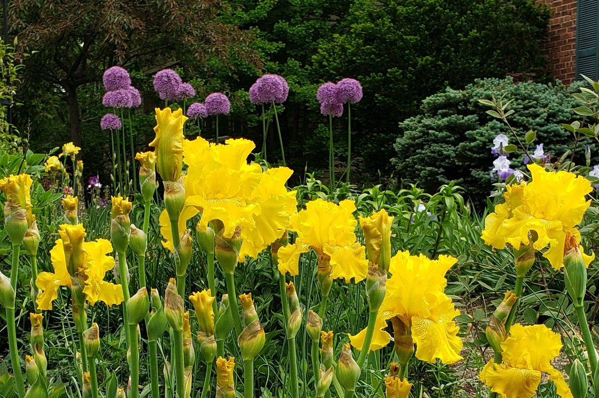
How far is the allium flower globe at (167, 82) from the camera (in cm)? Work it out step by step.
Edge pixels: (167, 68), (167, 100)
Real size ~ 24.5 cm
Size in pixels = 100 - 68 = 32 px
Focal length ~ 590 px
Distance from the camera = focal length * real size / size in pixels = 590 * 24.5 / 32 = 451.7 cm
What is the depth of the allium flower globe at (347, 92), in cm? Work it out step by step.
Edge pixels: (337, 91), (362, 91)
Real size ~ 20.9 cm
Size in pixels = 362 - 337 = 25 px
Distance from the camera = focal length * real size / size in pixels = 590 * 20.9 / 25 = 493.2 cm
